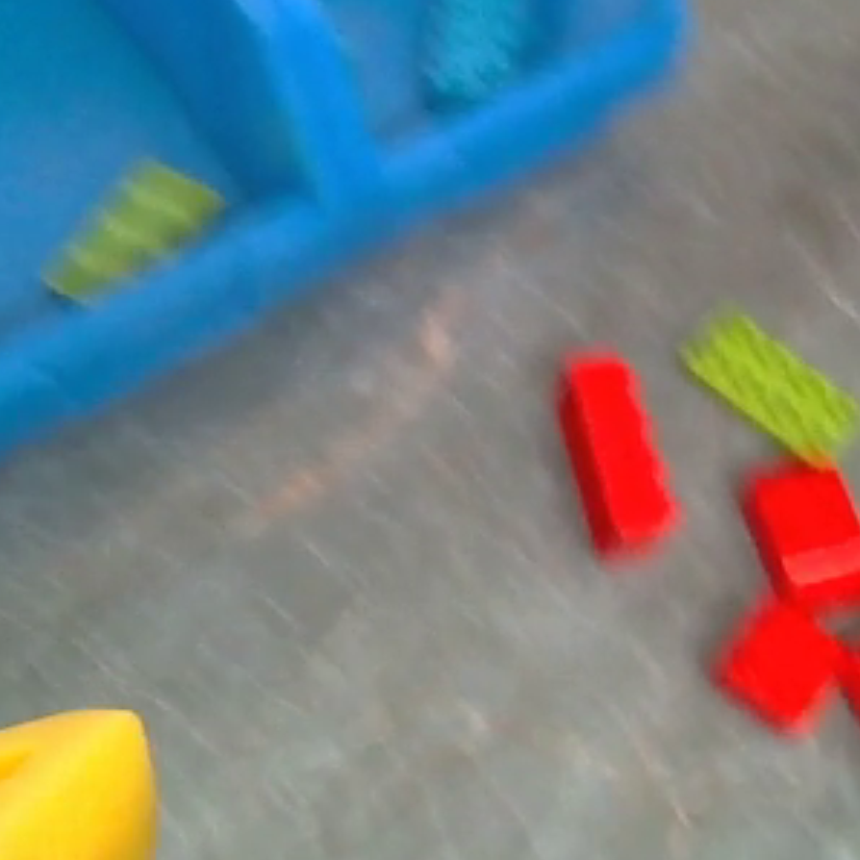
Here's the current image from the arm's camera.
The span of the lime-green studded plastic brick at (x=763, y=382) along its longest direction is 6.6 cm.
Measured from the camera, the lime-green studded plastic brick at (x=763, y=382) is 41.7 cm away.
